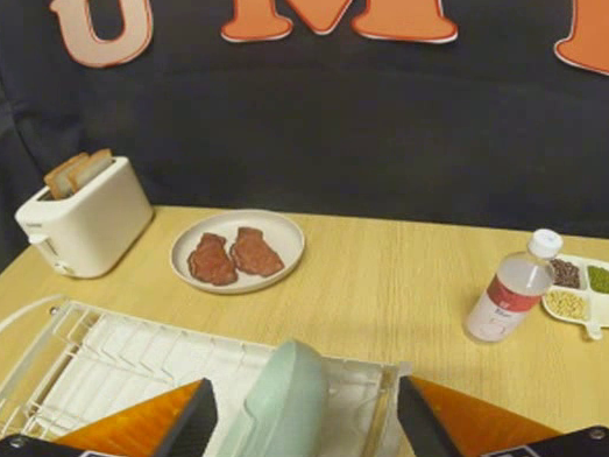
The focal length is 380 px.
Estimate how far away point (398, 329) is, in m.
0.43
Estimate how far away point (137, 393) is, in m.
0.37
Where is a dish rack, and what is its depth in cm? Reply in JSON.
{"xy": [105, 358], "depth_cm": 41.3}
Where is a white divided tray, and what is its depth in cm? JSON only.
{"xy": [607, 308], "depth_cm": 38.4}
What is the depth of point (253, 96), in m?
0.53
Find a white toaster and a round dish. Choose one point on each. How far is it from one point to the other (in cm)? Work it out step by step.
White toaster: at (84, 226), depth ≈ 47.8 cm
Round dish: at (281, 230), depth ≈ 56.9 cm
Difference in the image plane ≈ 27.5 cm
Depth difference = 56.9 - 47.8 = 9.1 cm
Total distance = sqrt(difference in the image plane^2 + depth difference^2) = sqrt(27.5^2 + 9.1^2) = 29.0 cm
